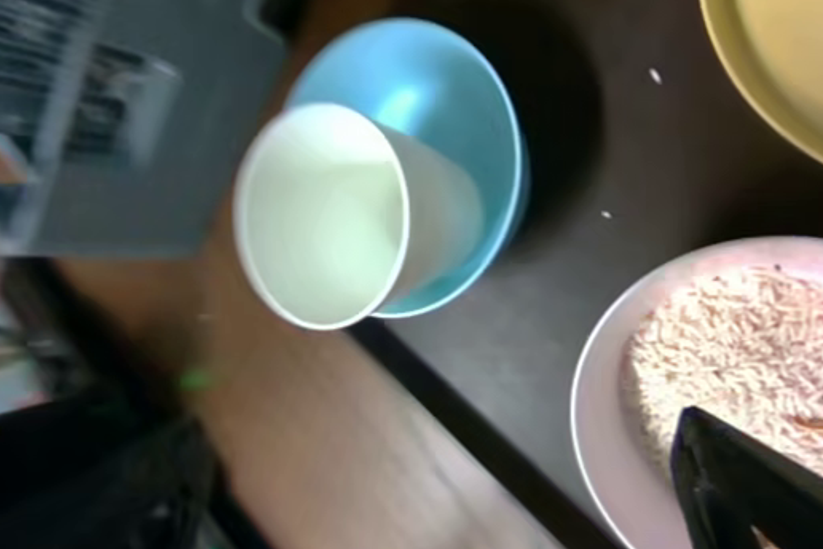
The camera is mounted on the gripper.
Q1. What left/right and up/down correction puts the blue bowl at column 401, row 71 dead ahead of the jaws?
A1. 1 cm left, 6 cm up

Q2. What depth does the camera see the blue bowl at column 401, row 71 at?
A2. 23 cm

